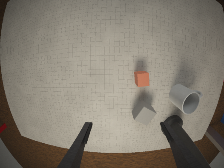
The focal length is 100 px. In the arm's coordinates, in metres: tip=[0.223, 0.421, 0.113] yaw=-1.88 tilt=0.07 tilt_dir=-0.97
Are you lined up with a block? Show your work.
Block: at (141, 78)
Where the gripper would land: (119, 84)
Offset right in the picture ≈ 0.052 m
Offset up in the picture ≈ 0.026 m
Picture right, in the arm's axes = (cos(yaw), sin(yaw)) = (cos(-1.88), sin(-1.88)) = (-0.304, -0.953)
Picture up, in the arm's axes = (-sin(yaw), cos(yaw)) = (0.953, -0.304)
Move = offset right × picture right + offset up × picture up = 0.052 × (-0.304, -0.953) + 0.026 × (0.953, -0.304) = (0.009, -0.057) m
Goal = tip + move = (0.223, 0.421) + (0.009, -0.057) = (0.232, 0.364) m
Distance to move = √(0.009² + (-0.057)²) = 0.058 m
Lined up (within 0.02 m)? 0.058 ≥ 0.02, so no
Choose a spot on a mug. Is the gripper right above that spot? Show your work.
Mug: at (180, 96)
Where the gripper would land: (119, 84)
Offset right in the picture ≈ 0.164 m
Offset up in the picture ≈ -0.015 m
Picture right, in the arm's axes = (cos(yaw), sin(yaw)) = (cos(-1.88), sin(-1.88)) = (-0.304, -0.953)
Picture up, in the arm's axes = (-sin(yaw), cos(yaw)) = (0.953, -0.304)
Move = offset right × picture right + offset up × picture up = 0.164 × (-0.304, -0.953) + (-0.015) × (0.953, -0.304) = (-0.064, -0.152) m
Goal = tip + move = (0.223, 0.421) + (-0.064, -0.152) = (0.159, 0.269) m
Distance to move = √((-0.064)² + (-0.152)²) = 0.165 m
Lined up (within 0.02 m)? 0.165 ≥ 0.02, so no
